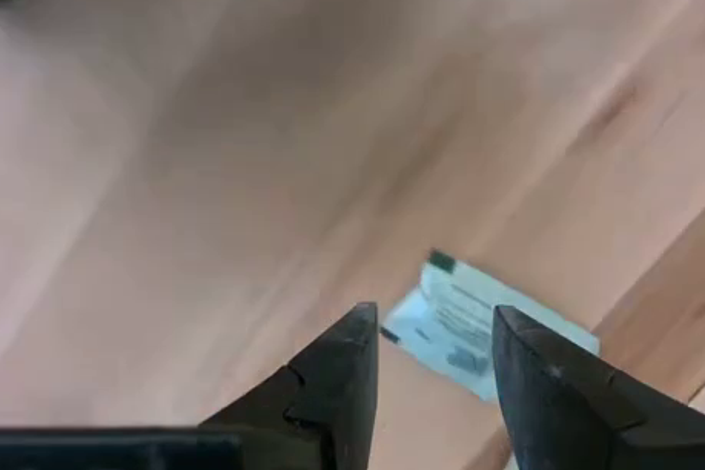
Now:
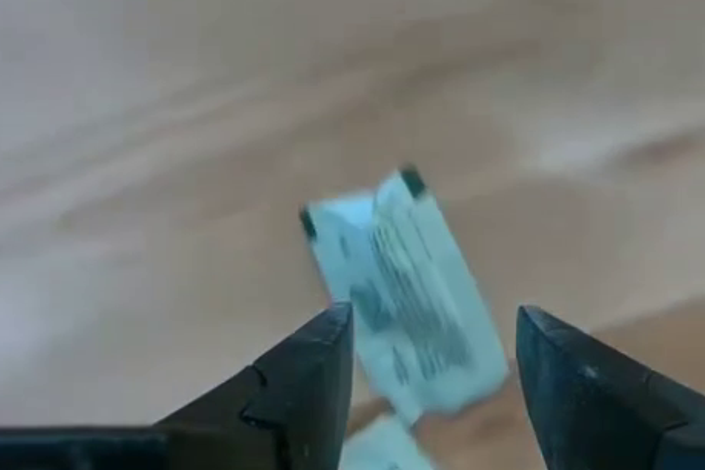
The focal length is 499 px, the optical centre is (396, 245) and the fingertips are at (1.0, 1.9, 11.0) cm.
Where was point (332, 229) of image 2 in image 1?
[407, 327]
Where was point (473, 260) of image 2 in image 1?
[524, 286]
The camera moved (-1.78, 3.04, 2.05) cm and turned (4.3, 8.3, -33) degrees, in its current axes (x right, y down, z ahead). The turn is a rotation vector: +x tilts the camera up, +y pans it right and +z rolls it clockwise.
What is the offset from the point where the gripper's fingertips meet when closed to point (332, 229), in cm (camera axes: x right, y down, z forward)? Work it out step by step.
Same point in image 1: (407, 327)
Lens distortion: small
Without the rotation = (407, 327) rotated by (-4.3, -8.3, 33) degrees = (279, 337)
Shift in y = 337 − 229 = 108 px
Pixels from centre = 337 − 245 = 92 px
Depth = (focal length × move down − pixels from centre × move ahead) / shift = (499 × 3.04 − 92 × 2.05) / 108 = (1516.96 − 188.6) / 108 = 1328.36 / 108 = 12.3 cm
Right of the camera = (x − centre x) × depth / focal length = (332 − 396) × 12.3 / 499 = -1.6 cm
Down from the camera = (y − centre y) × depth / focal length = (229 − 245) × 12.3 / 499 = -0.4 cm
From the fingertips = (right, down, depth) − fingertips = (-1.6, -0.4, 12.3) − (1.0, 1.9, 11.0) = (-2.6, -2.3, 1.3) cm
Would closing now pinch that exact spot? no
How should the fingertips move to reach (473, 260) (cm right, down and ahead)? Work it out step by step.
Same point in image 1: (524, 286)
Lens distortion: small
Without the rotation = (524, 286) rotated by (-4.3, -8.3, 33) degrees = (402, 364)
Shift in y = 364 − 260 = 104 px
Pixels from centre = 364 − 245 = 119 px
Depth = (focal length × move down − pixels from centre × move ahead) / shift = (499 × 3.04 − 119 × 2.05) / 104 = (1516.96 − 243.95) / 104 = 1273.01 / 104 = 12.2 cm
Right of the camera = (x − centre x) × depth / focal length = (473 − 396) × 12.2 / 499 = 1.9 cm
Down from the camera = (y − centre y) × depth / focal length = (260 − 245) × 12.2 / 499 = 0.4 cm
From the fingertips = (right, down, depth) − fingertips = (1.9, 0.4, 12.2) − (1.0, 1.9, 11.0) = (0.9, -1.5, 1.2) cm
Would closing now pinch that exact spot? no
